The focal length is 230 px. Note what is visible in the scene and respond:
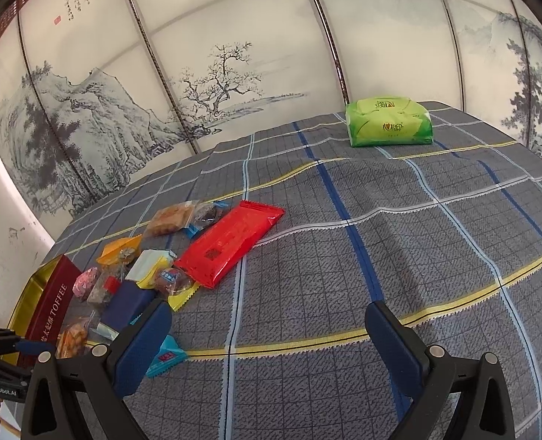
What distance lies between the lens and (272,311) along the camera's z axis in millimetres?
157

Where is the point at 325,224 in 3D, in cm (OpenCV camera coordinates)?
(5.1, 0.4, 21.2)

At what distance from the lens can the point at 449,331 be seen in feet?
0.319

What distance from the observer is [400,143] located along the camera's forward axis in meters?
0.291

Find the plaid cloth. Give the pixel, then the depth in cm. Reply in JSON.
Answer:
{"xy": [378, 242], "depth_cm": 17.4}

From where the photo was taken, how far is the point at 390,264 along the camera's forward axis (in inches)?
6.06

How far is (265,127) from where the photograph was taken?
649 mm

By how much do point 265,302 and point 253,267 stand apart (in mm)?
41

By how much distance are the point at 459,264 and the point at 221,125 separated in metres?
0.679

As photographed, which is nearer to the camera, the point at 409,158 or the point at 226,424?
the point at 226,424

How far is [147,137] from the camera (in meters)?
0.647

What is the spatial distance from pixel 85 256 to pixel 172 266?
298mm

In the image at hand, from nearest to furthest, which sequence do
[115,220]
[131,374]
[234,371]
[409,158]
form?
1. [131,374]
2. [234,371]
3. [409,158]
4. [115,220]

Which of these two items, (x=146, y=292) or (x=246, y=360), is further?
(x=146, y=292)

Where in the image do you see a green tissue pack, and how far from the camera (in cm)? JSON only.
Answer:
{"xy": [387, 121], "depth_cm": 28.1}

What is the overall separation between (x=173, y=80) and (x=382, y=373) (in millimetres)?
771

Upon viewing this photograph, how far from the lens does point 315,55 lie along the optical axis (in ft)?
1.679

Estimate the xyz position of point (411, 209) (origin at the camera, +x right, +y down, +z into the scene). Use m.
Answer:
(0.136, -0.012, 0.192)

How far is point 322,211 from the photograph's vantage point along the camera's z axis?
0.228 metres

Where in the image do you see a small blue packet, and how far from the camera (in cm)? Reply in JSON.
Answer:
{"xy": [165, 358], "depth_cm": 13.5}
